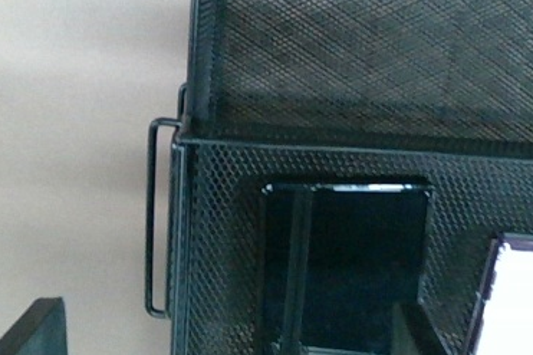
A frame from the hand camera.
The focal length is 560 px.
| the slab phone at (341, 289) lateral displacement | right: 4.1 centimeters |
| the slab phone at (341, 289) depth estimate | 23.3 centimeters |
